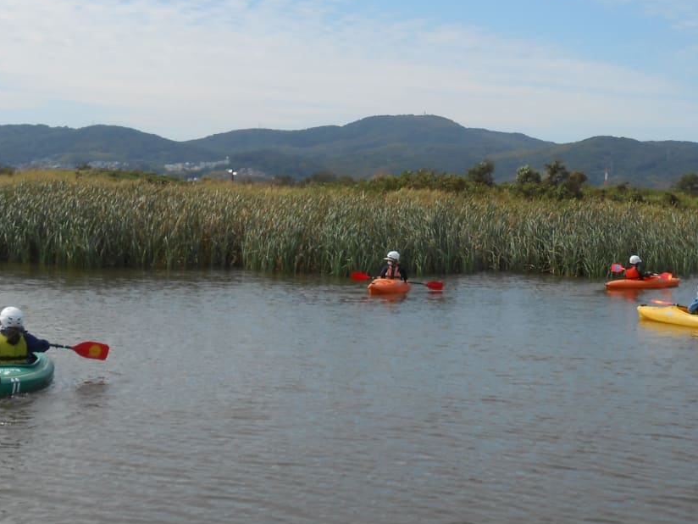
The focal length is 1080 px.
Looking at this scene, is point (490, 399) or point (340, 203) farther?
point (340, 203)

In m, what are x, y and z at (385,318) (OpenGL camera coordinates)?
(0.60, -0.94, -18.12)

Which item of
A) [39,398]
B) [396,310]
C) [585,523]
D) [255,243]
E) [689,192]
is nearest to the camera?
[585,523]

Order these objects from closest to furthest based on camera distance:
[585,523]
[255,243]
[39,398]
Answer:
[585,523] → [39,398] → [255,243]

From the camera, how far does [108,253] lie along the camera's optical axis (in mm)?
24628

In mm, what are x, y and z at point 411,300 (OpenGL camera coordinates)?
(1180, -730, -20466)

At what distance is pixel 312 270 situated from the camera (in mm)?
24695

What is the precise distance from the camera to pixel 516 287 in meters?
23.0

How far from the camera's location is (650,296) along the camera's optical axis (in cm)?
2244

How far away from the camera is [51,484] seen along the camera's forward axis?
326 inches

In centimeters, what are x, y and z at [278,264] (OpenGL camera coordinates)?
(-160, -7, -2464)

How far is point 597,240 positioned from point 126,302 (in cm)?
1239

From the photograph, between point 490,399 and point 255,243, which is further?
point 255,243

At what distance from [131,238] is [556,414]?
1567 centimetres

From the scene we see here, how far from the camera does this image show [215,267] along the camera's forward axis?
25206mm

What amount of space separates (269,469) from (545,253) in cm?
1858

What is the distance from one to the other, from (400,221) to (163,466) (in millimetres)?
17237

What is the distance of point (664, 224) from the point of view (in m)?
28.4

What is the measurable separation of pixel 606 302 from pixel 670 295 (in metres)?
2.72

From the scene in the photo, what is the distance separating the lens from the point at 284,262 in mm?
24498

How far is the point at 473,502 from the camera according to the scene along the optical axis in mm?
7936

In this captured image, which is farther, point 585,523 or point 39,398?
point 39,398

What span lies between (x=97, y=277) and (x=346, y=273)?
5370 millimetres
